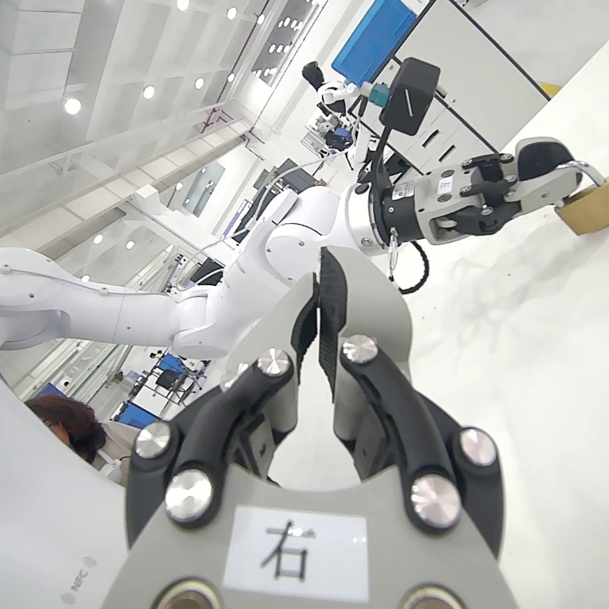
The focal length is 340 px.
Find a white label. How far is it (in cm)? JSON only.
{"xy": [282, 552], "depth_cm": 4.9}
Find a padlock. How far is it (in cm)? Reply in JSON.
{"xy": [595, 208], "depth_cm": 25.1}
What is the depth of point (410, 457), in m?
0.06
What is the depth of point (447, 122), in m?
1.68
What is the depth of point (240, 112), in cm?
602.3
